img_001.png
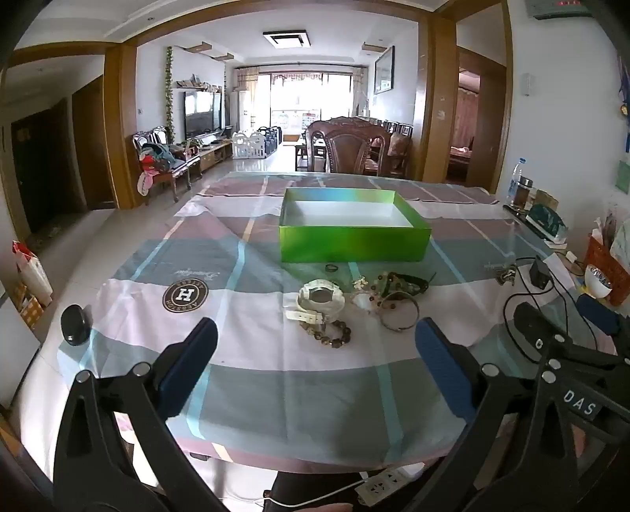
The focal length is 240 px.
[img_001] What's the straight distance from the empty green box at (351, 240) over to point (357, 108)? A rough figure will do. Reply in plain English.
Approximately 233 inches.

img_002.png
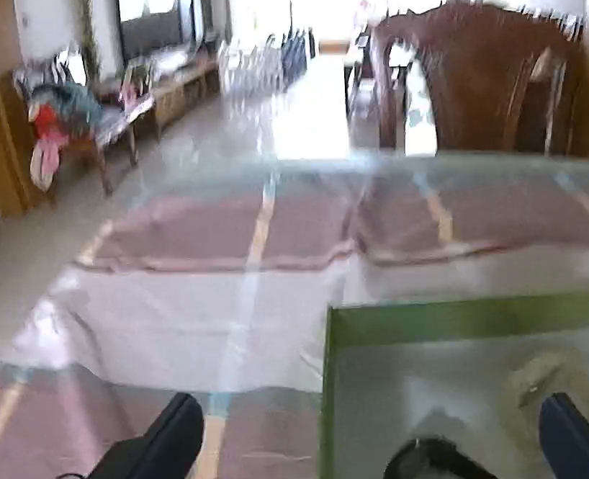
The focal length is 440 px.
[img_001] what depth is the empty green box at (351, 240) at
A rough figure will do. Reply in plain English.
Roughly 16 inches from the viewpoint.

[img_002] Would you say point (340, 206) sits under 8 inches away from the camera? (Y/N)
N

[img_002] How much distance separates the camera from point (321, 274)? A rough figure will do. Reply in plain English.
About 16 inches.

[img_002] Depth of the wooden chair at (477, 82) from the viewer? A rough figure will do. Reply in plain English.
It's roughly 33 inches from the lens.

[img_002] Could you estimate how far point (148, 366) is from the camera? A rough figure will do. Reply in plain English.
Looks like 13 inches.

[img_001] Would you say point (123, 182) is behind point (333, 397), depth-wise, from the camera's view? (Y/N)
Y

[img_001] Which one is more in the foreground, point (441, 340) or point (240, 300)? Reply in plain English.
Point (441, 340) is nearer the lens.

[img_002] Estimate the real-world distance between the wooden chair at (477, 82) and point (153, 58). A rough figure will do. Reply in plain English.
157 inches

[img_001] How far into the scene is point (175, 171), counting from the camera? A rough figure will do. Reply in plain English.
Roughly 104 inches from the viewpoint.

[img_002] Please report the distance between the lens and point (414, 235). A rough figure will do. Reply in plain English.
17 inches or so.

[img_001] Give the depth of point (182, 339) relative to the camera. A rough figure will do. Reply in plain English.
About 11 inches from the camera.

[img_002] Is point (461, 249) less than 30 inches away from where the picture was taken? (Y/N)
Y

